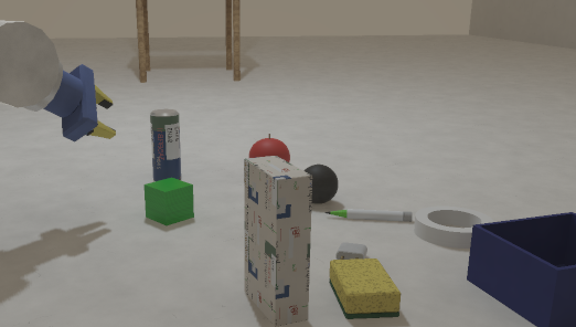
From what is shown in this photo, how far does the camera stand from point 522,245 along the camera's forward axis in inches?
30.91

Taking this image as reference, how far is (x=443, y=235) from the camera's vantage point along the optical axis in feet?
2.86

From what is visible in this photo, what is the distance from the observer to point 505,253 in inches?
27.70

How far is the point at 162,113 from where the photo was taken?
1.10 m

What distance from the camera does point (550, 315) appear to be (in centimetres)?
64.8
